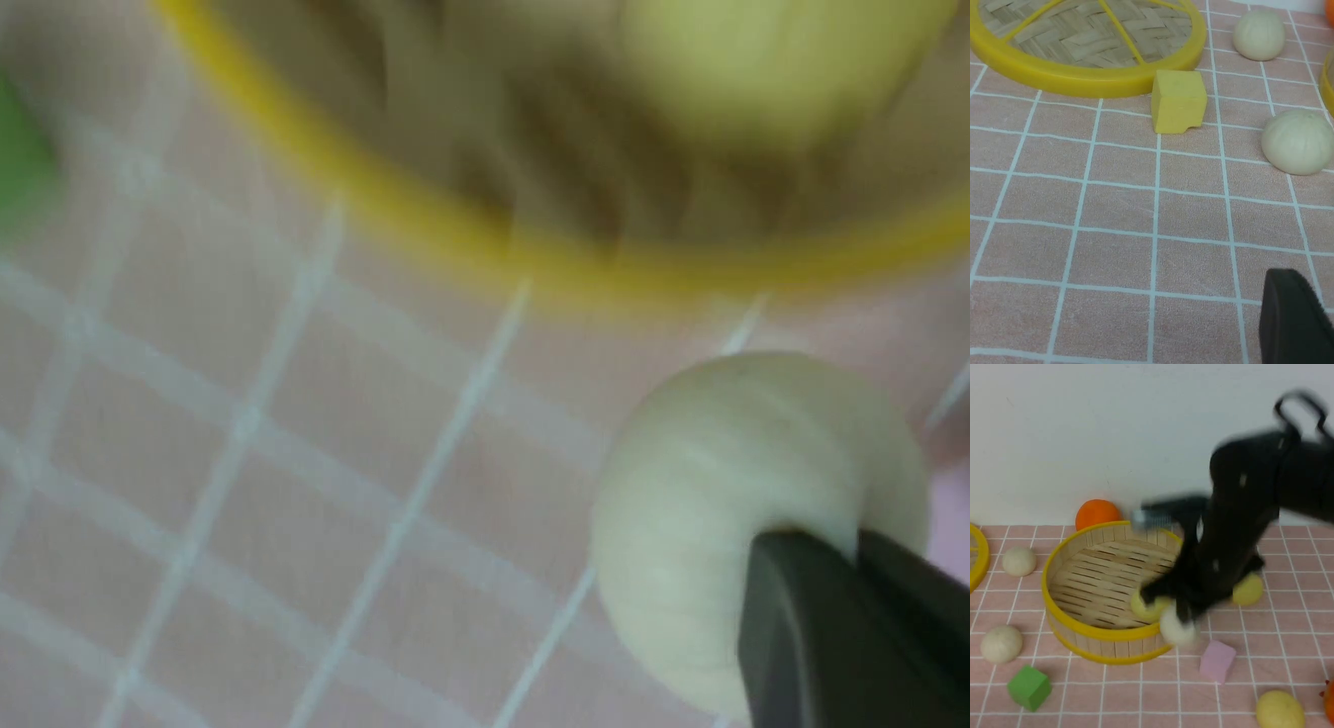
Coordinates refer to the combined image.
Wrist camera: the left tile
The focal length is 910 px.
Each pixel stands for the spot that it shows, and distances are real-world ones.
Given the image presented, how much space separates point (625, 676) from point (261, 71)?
6.88 inches

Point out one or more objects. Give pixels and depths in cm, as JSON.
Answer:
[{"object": "off-white bun", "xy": [730, 505], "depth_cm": 10.6}]

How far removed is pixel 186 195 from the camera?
226 mm

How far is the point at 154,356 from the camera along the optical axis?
0.236m

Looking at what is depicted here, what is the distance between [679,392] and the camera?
0.114 meters

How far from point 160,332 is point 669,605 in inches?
6.52

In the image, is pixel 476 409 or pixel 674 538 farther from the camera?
pixel 476 409

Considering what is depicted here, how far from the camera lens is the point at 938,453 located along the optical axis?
22.3 centimetres

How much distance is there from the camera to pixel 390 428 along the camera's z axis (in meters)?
0.236

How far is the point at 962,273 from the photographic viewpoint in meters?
0.214

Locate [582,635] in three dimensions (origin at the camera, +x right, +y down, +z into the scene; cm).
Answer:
(2.5, 7.2, 24.2)

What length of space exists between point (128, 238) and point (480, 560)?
0.122m

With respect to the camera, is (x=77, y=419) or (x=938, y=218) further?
(x=77, y=419)

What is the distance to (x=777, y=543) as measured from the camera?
0.107 meters

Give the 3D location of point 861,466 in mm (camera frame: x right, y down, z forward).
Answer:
(43, 12, 106)

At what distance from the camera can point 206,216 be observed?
0.742 ft

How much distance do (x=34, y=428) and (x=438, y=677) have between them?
5.07 inches

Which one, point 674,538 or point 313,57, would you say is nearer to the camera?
point 674,538
